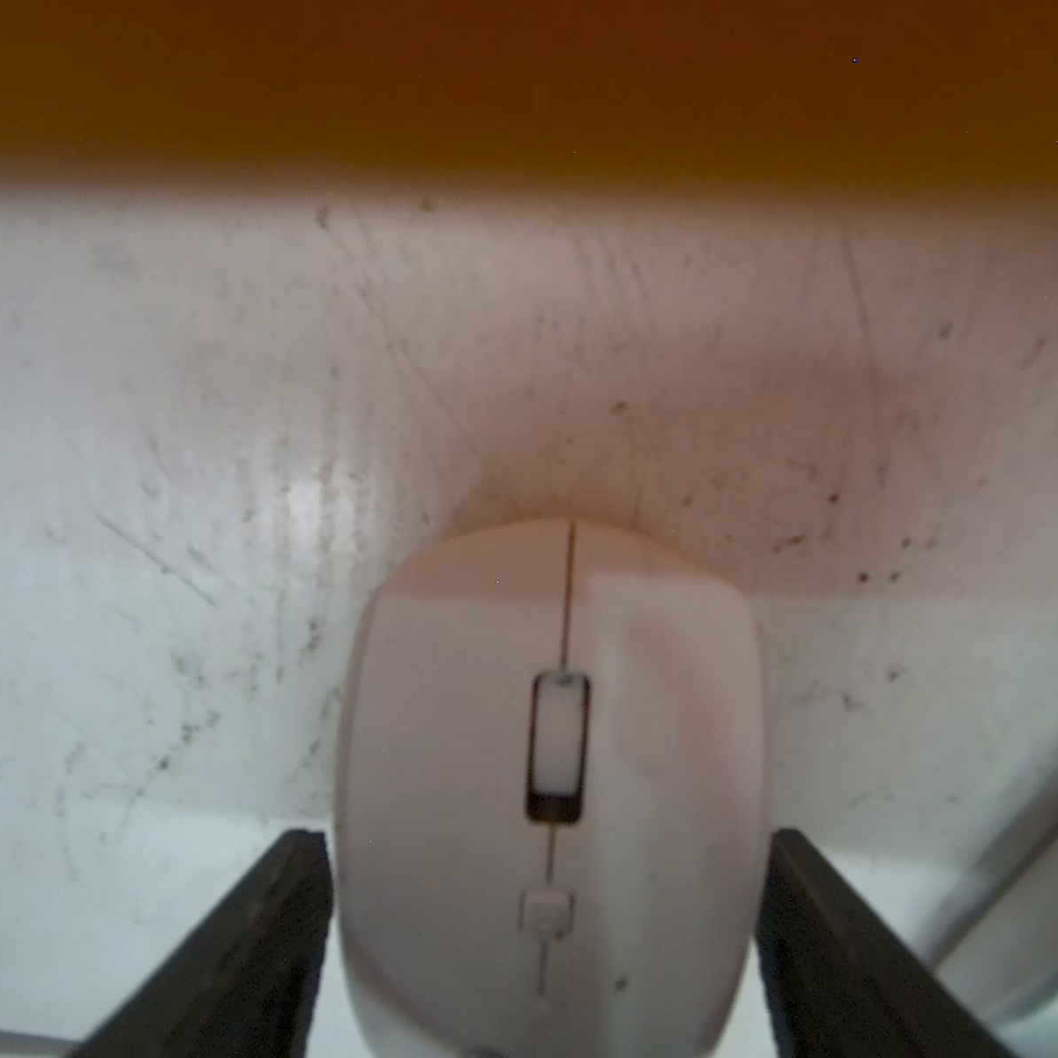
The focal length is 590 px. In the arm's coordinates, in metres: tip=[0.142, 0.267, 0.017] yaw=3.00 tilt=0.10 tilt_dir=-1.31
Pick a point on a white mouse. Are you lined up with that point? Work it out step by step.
White mouse: pixel (554, 809)
Where the gripper would land: (568, 815)
Error right in the picture ≈ -0.001 m
Error up in the picture ≈ 0.026 m
Picture right, in the arm's axes = (cos(yaw), sin(yaw)) = (cos(3.00), sin(3.00)) = (-0.990, 0.141)
Picture up, in the arm's axes = (-sin(yaw), cos(yaw)) = (-0.141, -0.990)
Move = error right × picture right + error up × picture up = -0.001 × (-0.990, 0.141) + 0.026 × (-0.141, -0.990) = (-0.003, -0.026) m
Goal = tip + move = (0.142, 0.267) + (-0.003, -0.026) = (0.139, 0.241) m
Distance to move = √((-0.003)² + (-0.026)²) = 0.026 m
Lined up (within 0.02 m)? 0.026 ≥ 0.02, so no
